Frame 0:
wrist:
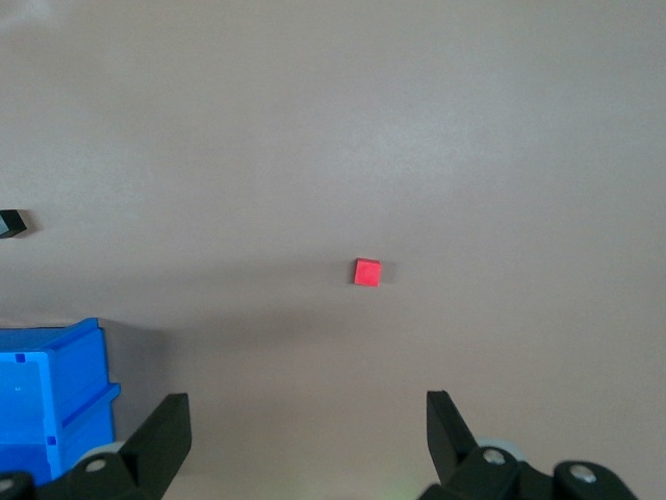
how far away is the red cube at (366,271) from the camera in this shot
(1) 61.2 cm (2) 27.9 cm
1
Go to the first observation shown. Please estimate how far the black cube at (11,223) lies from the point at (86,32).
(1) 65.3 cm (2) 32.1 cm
2
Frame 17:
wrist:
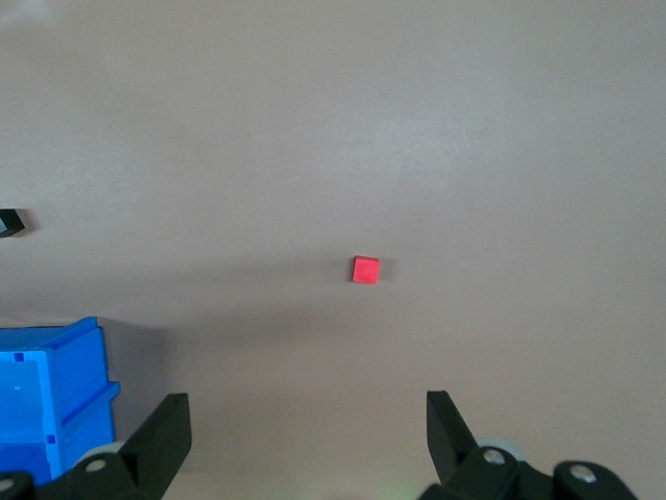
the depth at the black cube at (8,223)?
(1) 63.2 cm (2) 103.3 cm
1
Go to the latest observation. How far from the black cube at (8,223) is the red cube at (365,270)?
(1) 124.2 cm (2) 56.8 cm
2
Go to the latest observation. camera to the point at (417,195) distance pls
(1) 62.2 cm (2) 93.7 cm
1
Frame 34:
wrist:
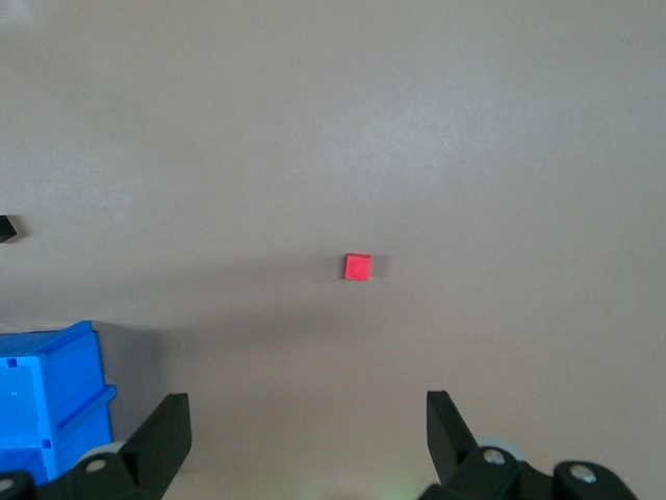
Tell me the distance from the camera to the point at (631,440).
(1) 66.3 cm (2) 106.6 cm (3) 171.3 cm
1
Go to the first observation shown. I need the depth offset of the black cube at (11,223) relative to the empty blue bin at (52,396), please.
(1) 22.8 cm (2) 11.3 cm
2
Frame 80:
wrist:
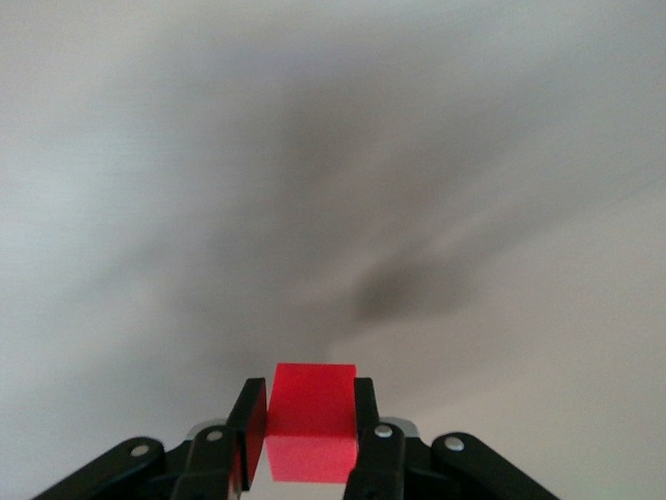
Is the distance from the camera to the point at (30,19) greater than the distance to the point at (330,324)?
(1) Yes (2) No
2
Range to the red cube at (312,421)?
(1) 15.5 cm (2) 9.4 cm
1
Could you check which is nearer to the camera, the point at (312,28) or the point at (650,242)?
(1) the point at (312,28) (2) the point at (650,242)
1
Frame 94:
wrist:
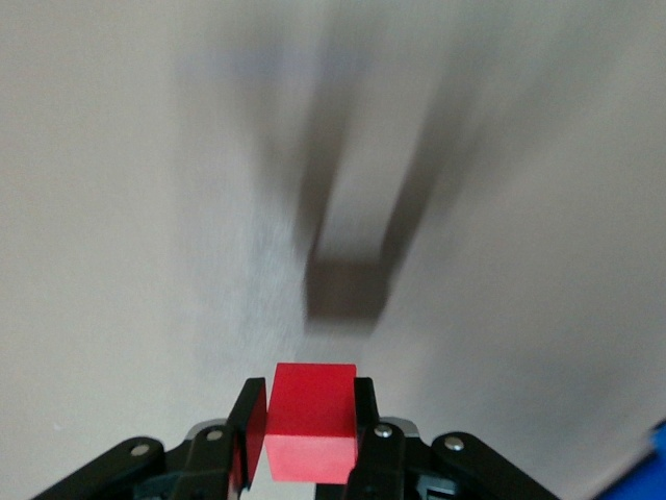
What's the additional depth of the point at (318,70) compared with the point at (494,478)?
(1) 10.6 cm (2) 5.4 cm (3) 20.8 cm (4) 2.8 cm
2
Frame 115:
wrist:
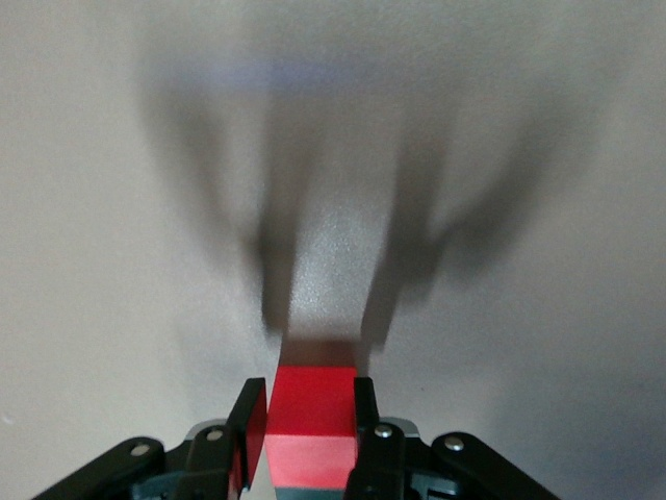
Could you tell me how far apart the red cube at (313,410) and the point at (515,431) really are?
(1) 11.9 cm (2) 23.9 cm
1
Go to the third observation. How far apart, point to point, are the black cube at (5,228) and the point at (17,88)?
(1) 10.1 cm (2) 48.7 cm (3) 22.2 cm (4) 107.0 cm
3
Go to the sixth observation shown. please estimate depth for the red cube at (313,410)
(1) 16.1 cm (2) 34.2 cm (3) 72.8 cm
1
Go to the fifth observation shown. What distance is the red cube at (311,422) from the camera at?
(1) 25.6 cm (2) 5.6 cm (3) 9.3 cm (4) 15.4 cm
4
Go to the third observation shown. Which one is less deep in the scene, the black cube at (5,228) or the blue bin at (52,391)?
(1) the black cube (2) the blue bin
2
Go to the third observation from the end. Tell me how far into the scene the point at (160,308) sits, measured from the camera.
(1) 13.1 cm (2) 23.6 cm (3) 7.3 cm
2
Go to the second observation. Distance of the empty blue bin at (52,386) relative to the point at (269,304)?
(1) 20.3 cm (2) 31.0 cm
2
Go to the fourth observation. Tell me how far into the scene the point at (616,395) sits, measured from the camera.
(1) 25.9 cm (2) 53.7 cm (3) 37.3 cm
1
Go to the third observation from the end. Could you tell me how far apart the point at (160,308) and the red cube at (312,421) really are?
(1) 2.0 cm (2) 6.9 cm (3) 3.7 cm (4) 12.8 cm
4
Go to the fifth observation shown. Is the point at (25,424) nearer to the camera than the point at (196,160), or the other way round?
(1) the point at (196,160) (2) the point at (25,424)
1
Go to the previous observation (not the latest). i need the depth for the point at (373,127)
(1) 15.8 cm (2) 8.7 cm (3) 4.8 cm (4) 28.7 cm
1
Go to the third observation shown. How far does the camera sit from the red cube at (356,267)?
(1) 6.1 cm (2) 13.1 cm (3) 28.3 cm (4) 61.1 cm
4
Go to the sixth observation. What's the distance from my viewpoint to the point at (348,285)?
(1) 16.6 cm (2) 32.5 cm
1
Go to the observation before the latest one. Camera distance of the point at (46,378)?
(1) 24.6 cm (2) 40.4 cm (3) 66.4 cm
1
